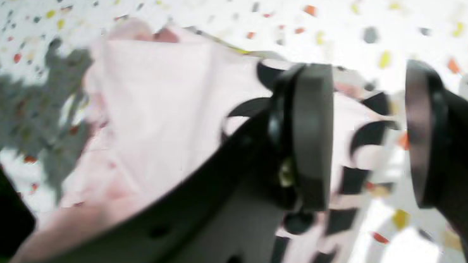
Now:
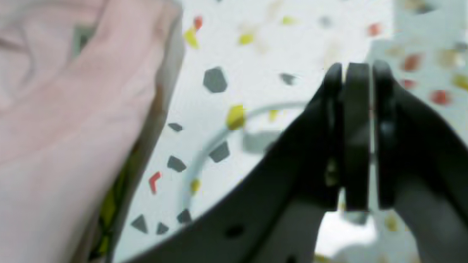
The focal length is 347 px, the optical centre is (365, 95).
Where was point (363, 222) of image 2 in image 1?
out of view
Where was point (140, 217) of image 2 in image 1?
hidden
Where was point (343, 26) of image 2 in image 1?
out of view
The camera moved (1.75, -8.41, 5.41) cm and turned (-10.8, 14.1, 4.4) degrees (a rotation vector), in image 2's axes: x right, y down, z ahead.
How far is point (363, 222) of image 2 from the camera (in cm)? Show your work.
In image 1: out of view, so can't triangulate
Estimated depth ≈ 18.5 cm
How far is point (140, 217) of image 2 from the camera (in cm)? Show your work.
In image 1: hidden, so can't triangulate
Estimated depth ≈ 19.0 cm
